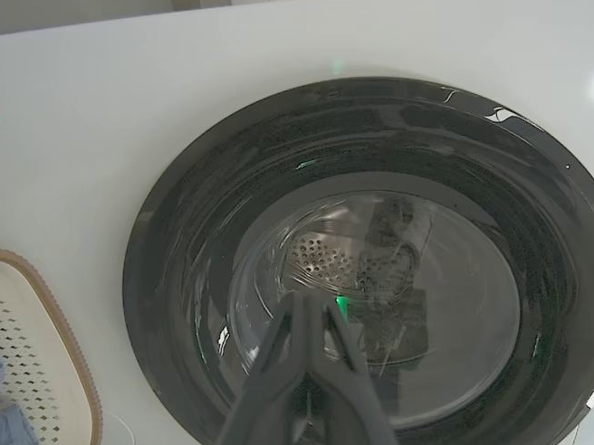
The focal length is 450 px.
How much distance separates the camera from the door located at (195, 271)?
0.398 m
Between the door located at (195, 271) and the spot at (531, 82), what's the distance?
0.308 m
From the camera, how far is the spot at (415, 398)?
0.491 m
